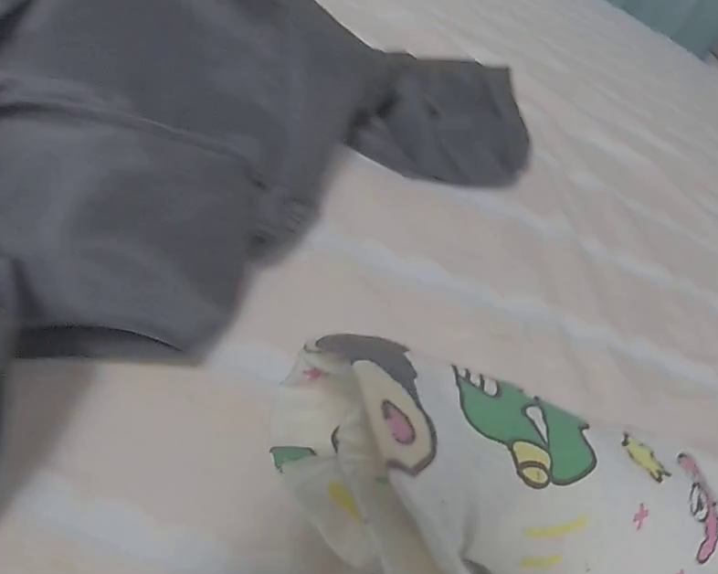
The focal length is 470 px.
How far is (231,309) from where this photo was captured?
0.194 meters

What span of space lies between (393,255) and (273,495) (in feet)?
0.428

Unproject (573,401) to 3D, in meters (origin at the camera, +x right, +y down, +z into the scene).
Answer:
(0.104, 0.056, 0.212)

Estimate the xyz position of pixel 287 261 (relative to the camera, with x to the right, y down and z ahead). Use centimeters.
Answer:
(-3.4, -1.2, 22.3)

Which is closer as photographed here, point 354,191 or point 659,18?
point 354,191

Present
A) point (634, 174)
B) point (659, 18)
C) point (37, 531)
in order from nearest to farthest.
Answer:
point (37, 531) → point (634, 174) → point (659, 18)

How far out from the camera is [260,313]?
0.203 metres

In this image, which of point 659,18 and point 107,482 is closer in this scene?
point 107,482

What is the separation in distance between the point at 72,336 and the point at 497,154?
25.7 centimetres

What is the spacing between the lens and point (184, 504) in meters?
0.149

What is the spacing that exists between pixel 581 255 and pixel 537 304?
0.065 m

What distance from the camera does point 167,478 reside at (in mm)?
153

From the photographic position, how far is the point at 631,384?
8.97 inches

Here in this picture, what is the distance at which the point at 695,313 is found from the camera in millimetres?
283

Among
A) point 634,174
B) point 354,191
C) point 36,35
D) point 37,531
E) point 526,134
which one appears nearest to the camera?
point 37,531

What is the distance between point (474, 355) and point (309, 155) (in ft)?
0.395

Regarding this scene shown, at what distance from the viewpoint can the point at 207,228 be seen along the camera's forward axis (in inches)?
6.94

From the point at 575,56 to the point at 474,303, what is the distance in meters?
0.478

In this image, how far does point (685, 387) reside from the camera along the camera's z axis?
0.237 metres

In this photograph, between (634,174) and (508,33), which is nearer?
(634,174)

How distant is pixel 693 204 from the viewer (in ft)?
1.253

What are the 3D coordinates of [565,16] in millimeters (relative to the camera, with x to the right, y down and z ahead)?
(316, -440, 657)

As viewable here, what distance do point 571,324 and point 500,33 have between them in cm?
40.3
